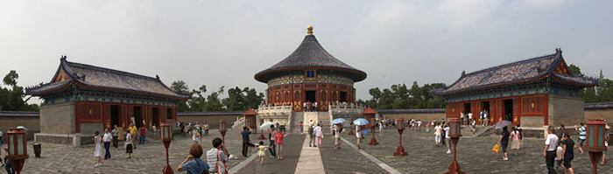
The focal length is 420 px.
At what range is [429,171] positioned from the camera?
529 inches

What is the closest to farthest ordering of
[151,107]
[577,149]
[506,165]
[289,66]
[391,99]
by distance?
[506,165] < [577,149] < [151,107] < [289,66] < [391,99]

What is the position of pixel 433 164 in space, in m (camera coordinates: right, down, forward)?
(4.55, 2.78, 15.00)

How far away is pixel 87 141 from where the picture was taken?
90.7 ft

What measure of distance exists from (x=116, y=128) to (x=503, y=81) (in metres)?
26.6

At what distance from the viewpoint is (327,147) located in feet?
71.8

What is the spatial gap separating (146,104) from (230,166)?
2351 cm

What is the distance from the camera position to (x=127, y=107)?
3303 centimetres

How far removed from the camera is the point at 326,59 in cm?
4928

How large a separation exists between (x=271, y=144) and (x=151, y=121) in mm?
22124

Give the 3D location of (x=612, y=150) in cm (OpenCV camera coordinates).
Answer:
(1238, 259, 1700)

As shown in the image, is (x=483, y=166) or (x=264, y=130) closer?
(x=483, y=166)

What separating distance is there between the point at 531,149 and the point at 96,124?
87.9 feet

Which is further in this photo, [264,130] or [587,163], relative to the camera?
[264,130]

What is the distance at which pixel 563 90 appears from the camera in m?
28.9

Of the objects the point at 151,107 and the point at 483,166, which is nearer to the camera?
the point at 483,166

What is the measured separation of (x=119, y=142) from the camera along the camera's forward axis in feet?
90.2

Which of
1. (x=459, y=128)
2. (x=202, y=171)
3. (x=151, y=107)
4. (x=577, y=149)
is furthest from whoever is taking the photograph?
(x=151, y=107)

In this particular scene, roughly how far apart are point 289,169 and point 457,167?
17.3ft

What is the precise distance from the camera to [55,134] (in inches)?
1134

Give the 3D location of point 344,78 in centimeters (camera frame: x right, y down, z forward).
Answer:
(447, -103, 4931)

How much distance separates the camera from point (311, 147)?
2131 cm

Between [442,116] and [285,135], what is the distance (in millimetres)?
21697
